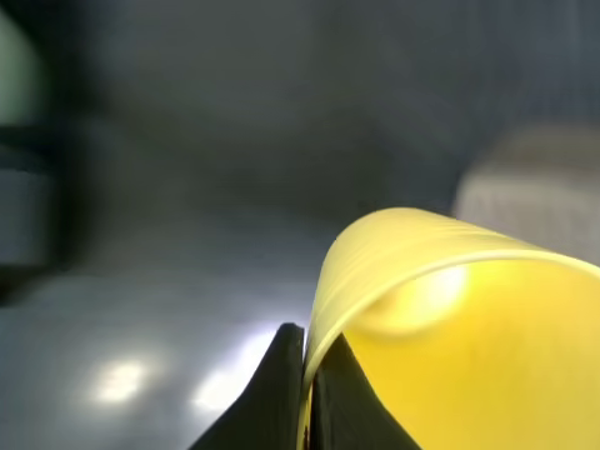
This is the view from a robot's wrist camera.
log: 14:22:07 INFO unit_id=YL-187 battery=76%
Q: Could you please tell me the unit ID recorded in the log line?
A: YL-187
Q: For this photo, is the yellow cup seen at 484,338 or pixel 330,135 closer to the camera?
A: The yellow cup seen at 484,338
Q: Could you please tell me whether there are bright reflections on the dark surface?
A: Yes, bright spots of light are reflected on the surface.
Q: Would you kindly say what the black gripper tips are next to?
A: The black gripper tips are next to the rim of the yellow cup.
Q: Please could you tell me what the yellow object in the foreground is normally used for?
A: Holding drinks
